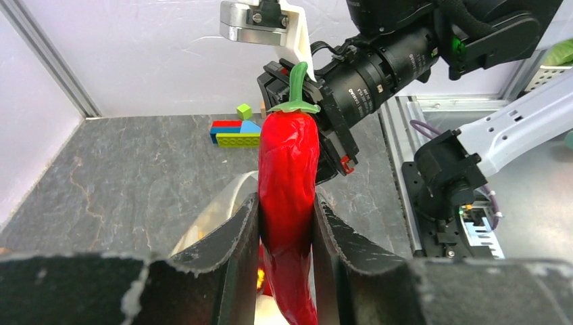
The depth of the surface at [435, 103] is 67.3 cm.
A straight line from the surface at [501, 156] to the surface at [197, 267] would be 40.6 cm long.
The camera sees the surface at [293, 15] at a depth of 18.9 cm.
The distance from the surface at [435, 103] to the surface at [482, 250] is 36.0 cm.
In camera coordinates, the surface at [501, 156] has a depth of 35.7 cm.
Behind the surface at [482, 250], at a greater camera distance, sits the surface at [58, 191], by 12.3 cm.
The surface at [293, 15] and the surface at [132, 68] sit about 59.1 cm from each other.
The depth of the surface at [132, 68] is 64.7 cm.
